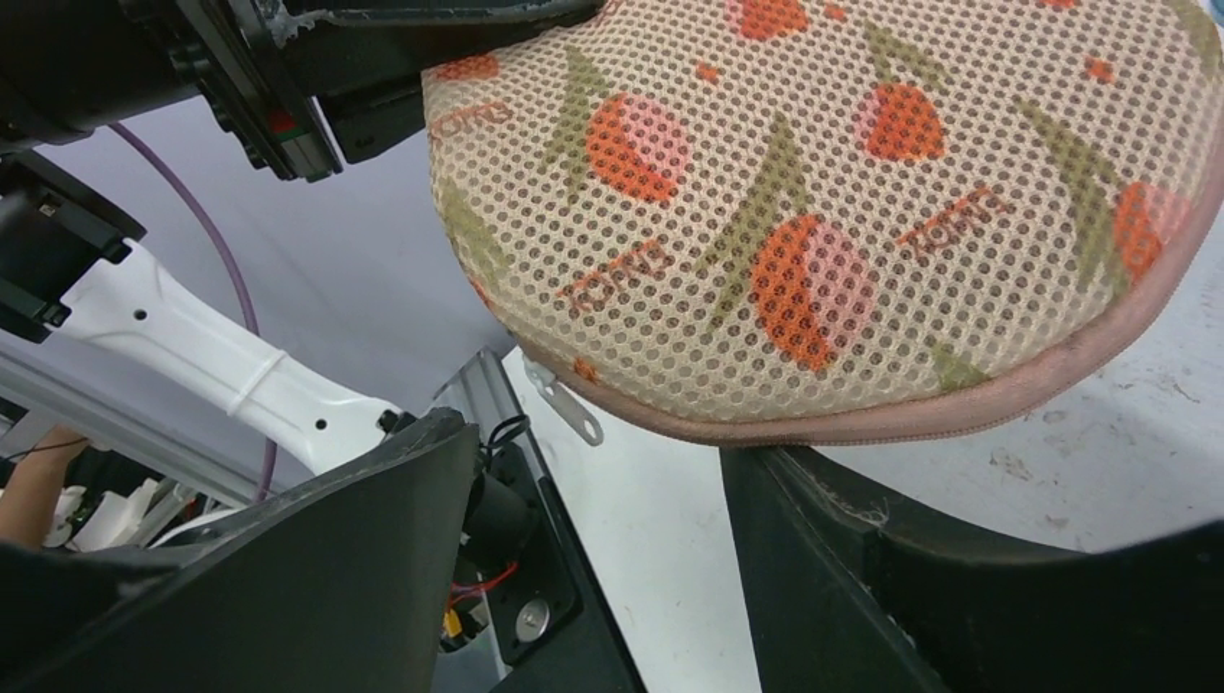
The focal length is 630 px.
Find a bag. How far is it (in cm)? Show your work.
Location: (826, 220)
Endpoints: (443, 222), (1211, 222)
Size in pixels = 1211 - 443 = 768 px
Physical size ~ 14.6 cm
Depth = focal length * physical size / size in pixels = 630 * 14.6 / 768 = 12.0 cm
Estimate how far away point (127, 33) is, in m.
0.14
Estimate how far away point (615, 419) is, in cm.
52.4
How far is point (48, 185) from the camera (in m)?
0.35
